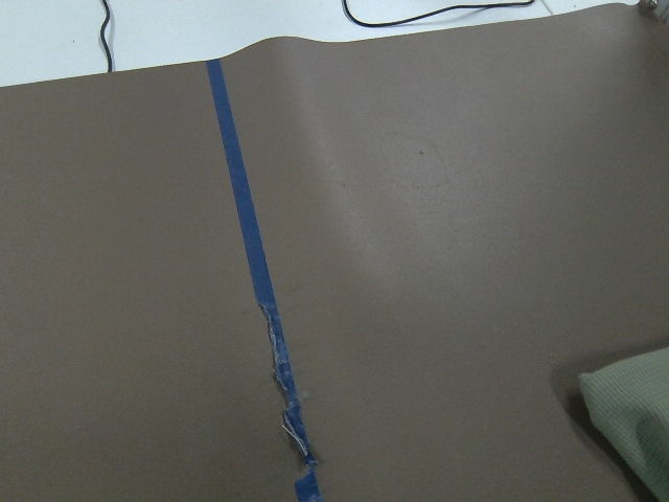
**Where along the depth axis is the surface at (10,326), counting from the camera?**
9.8 inches.

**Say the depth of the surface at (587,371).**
10.1 inches.

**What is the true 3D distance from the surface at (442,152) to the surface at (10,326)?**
10.7 inches.

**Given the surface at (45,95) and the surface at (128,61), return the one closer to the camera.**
The surface at (45,95).

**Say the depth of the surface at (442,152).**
12.8 inches.

